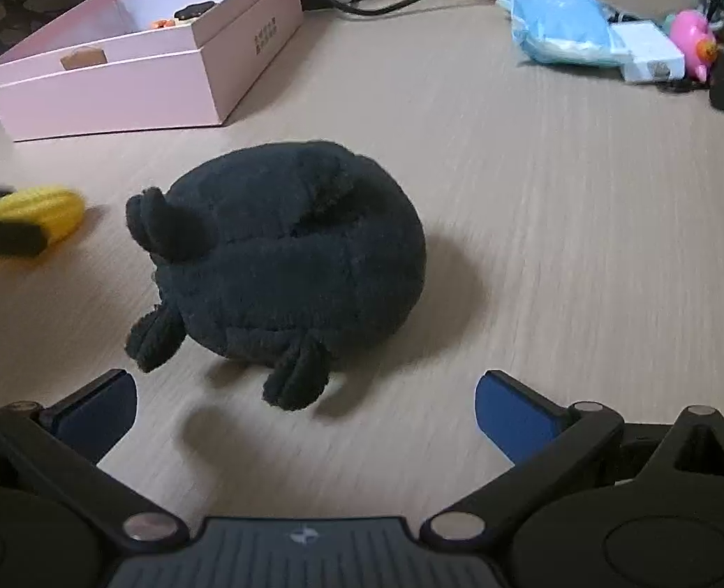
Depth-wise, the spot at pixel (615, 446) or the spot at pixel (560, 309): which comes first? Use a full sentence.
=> In the depth comparison of the spot at pixel (615, 446) and the spot at pixel (560, 309), the closer one is the spot at pixel (615, 446).
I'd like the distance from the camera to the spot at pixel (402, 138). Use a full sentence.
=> The distance between the lens and the spot at pixel (402, 138) is 26.7 centimeters.
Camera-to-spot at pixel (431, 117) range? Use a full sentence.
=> From the viewpoint of this photo, the spot at pixel (431, 117) is 27.9 centimeters away.
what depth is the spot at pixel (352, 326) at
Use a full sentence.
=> The z-distance from the camera to the spot at pixel (352, 326) is 14.1 centimeters.
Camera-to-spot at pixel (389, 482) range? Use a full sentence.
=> In camera coordinates, the spot at pixel (389, 482) has a depth of 14.4 centimeters.
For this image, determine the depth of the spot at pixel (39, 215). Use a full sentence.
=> Relative to the camera, the spot at pixel (39, 215) sits at a depth of 20.9 centimeters.
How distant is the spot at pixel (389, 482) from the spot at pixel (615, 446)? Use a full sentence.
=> The distance from the spot at pixel (615, 446) to the spot at pixel (389, 482) is 7.5 centimeters.
